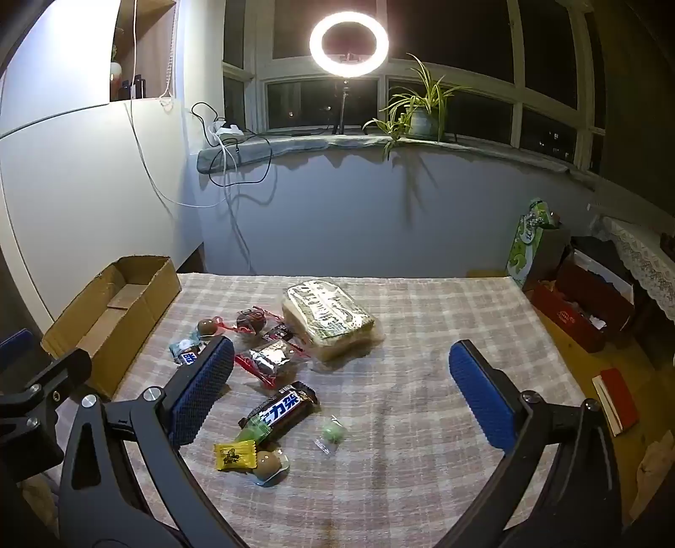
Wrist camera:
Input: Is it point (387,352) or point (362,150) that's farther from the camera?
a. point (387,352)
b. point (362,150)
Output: b
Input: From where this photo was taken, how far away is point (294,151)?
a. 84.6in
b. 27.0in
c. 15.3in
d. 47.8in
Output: b
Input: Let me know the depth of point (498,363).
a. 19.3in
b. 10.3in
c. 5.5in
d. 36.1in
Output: b
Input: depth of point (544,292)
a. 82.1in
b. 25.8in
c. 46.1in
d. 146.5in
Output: b
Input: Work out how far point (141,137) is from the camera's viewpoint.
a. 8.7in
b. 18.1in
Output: b
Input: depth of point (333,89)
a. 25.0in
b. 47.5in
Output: b
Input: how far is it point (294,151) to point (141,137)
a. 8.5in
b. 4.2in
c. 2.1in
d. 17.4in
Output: d
